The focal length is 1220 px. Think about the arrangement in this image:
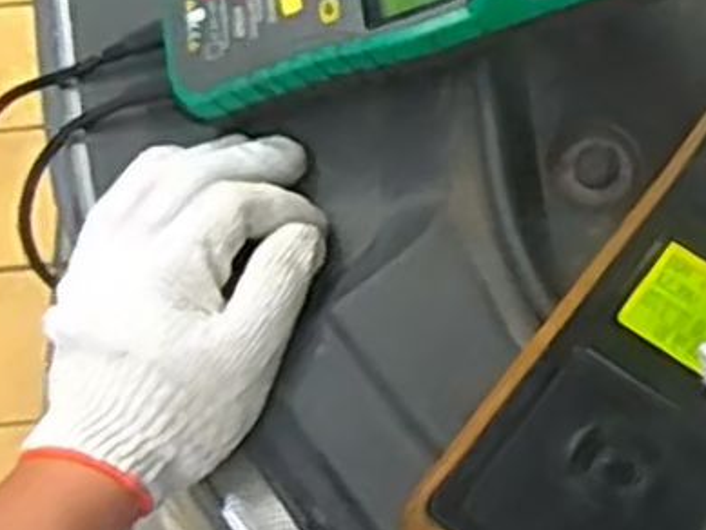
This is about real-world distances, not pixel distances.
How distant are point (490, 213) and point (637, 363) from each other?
0.12m

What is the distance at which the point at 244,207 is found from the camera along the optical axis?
521 mm

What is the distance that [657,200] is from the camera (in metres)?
0.47

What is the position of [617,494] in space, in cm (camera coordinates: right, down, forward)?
(8.9, 7.8, 40.7)

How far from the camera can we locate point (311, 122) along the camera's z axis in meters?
0.57

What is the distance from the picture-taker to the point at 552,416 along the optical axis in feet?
1.38

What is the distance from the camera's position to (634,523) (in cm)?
40.1

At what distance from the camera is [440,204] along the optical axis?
1.765 ft

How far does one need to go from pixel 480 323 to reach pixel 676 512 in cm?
13.6

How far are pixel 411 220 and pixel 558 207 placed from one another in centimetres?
6.6

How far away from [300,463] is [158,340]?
0.07 metres

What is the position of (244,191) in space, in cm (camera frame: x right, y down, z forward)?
(-4.4, -3.1, 52.5)

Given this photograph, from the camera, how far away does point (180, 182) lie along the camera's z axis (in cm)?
53.2

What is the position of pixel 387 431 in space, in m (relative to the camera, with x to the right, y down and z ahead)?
(0.015, 0.067, 0.504)

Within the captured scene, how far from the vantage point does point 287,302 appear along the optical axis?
512mm

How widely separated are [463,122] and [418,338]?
10.0 centimetres

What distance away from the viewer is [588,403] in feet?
1.39

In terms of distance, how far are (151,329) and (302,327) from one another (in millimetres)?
62
